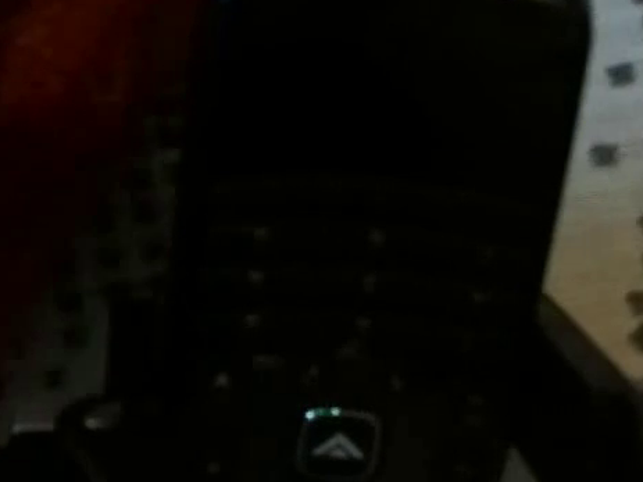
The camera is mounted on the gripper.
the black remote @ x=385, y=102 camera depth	14.7 centimetres.
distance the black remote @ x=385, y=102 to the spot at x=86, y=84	4.5 centimetres.
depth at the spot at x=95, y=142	16.0 centimetres.
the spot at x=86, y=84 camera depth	15.3 centimetres.
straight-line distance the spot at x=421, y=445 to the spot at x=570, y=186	5.5 centimetres.
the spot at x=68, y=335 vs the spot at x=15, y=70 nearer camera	The spot at x=15, y=70.
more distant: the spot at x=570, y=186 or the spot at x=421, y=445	The spot at x=570, y=186.
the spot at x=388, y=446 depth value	16.0 centimetres.
